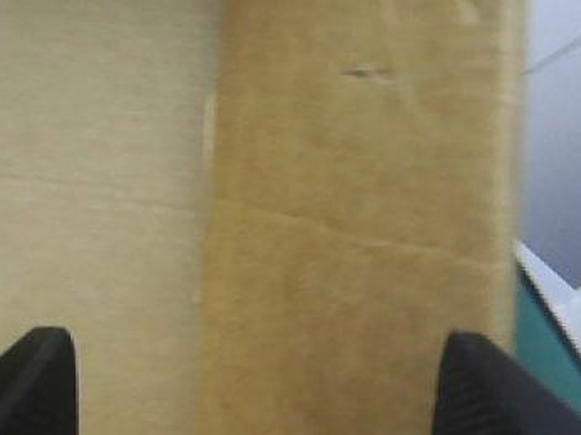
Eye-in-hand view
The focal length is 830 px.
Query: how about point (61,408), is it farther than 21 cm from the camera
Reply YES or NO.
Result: NO
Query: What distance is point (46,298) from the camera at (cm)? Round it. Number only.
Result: 26
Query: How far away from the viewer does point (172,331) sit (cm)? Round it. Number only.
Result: 25
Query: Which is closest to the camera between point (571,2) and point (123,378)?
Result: point (123,378)
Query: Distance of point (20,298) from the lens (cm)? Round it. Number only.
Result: 26
